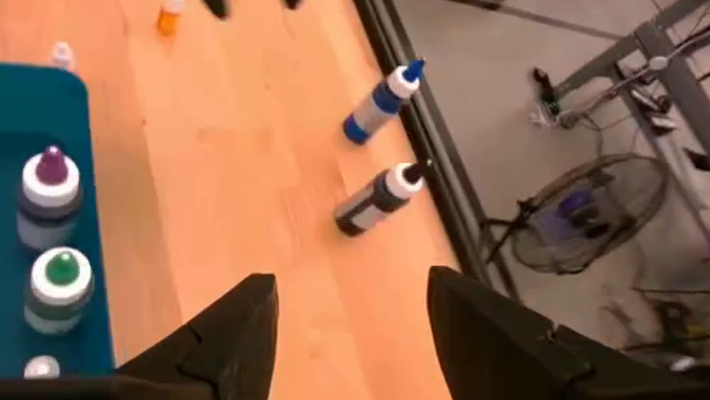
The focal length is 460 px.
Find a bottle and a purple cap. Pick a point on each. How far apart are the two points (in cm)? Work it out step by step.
Bottle: pixel (379, 109), depth ≈ 46.1 cm
Purple cap: pixel (52, 172), depth ≈ 24.7 cm
Offset in the image plane ≈ 22.2 cm
Depth offset = 46.1 - 24.7 = 21.4 cm
Total distance = √(offset in the image plane² + depth offset²) = √(22.2² + 21.4²) = 30.8 cm
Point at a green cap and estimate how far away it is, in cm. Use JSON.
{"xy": [60, 272], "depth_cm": 23.0}
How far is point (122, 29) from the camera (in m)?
0.429
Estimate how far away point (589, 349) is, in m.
0.065
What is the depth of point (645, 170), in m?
1.485
